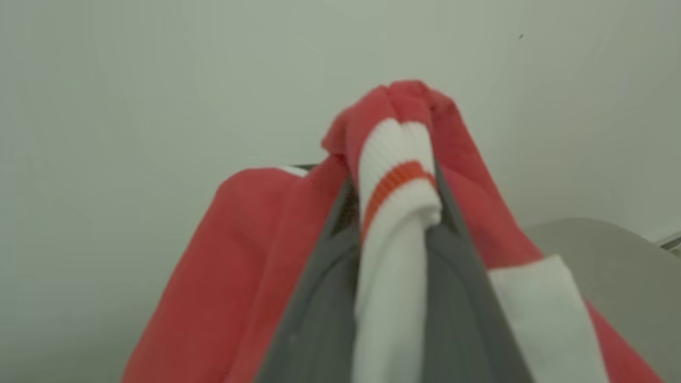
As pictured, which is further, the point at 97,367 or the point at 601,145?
the point at 601,145

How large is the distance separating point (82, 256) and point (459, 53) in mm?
443

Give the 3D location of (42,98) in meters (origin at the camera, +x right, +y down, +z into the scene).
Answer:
(-0.225, -0.071, 0.365)

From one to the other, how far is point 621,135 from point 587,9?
273 millimetres

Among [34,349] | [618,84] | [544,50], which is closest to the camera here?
[34,349]

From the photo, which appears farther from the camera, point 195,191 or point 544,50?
point 544,50

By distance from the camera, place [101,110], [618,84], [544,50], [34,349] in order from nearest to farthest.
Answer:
[101,110] → [34,349] → [544,50] → [618,84]

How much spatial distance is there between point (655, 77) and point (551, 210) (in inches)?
12.01

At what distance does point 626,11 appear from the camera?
65.3 cm

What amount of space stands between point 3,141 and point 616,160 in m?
0.867

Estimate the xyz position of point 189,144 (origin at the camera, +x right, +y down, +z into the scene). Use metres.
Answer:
(-0.136, -0.043, 0.434)

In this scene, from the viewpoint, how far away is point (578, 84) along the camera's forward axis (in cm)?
66.8

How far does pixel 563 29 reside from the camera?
0.609m

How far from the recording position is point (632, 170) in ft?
2.755

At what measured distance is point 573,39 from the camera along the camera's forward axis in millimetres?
626

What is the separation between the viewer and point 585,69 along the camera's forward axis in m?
0.664

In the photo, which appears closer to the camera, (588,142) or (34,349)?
(34,349)

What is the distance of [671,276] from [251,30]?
0.551 metres

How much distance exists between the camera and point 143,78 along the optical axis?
39.3 centimetres

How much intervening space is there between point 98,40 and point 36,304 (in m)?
0.233

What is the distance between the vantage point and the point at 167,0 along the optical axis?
0.377 metres

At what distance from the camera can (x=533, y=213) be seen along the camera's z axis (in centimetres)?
74.3

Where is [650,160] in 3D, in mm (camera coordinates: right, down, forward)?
(611, -60, 862)
